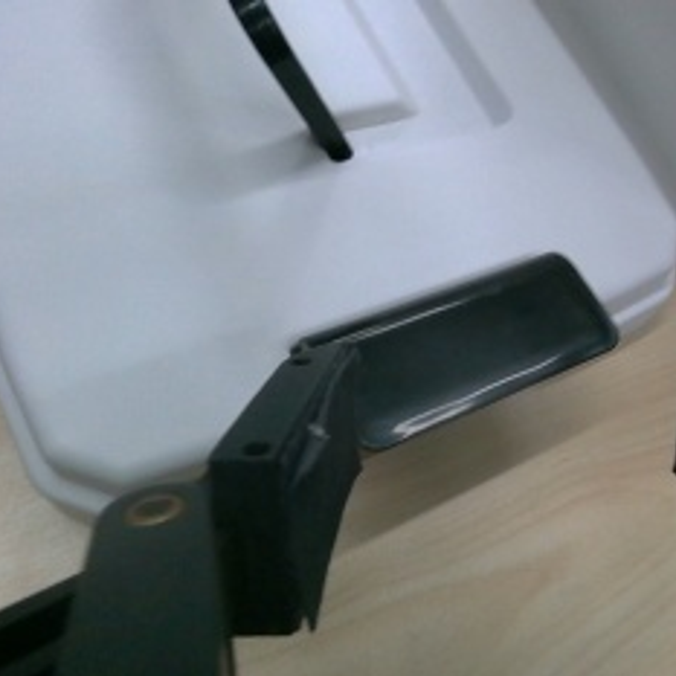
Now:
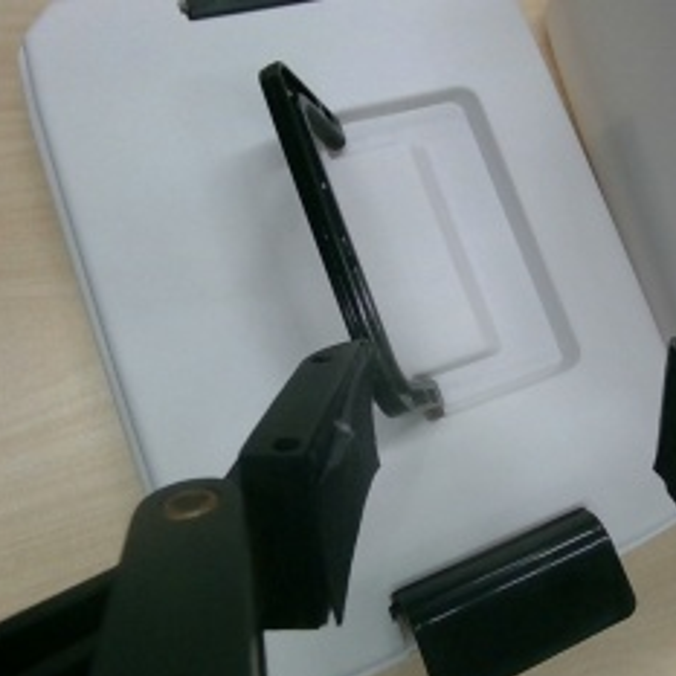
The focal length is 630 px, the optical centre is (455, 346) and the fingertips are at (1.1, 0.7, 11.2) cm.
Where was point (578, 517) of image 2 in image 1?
[537, 253]
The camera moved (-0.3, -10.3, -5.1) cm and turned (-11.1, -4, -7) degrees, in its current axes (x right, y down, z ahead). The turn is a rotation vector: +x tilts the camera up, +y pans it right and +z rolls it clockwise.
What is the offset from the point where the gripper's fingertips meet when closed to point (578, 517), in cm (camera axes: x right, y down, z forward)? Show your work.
Same point in image 1: (537, 253)
Lens distortion: small
Without the rotation = (537, 253) rotated by (11.1, 4, 7) degrees = (607, 136)
Parallax in y = 136 - 517 = -381 px
Pixels from centre = 136 - 346 = -210 px
Depth = (focal length * move down - pixels from centre * move ahead) / parallax = (630 * (-10.3) - (-210) * (-5.1)) / (-381) = (-6489 - 1071) / (-381) = -7560 / (-381) = 19.8 cm
Right of the camera = (x - centre x) * depth / focal length = (578 - 455) * 19.8 / 630 = 3.9 cm
Down from the camera = (y - centre y) * depth / focal length = (517 - 346) * 19.8 / 630 = 5.4 cm
Offset = (right, down, depth) - fingertips = (3.9, 5.4, 19.8) - (1.1, 0.7, 11.2) = (2.8, 4.7, 8.6) cm
Would the fingertips close on that exact spot? no
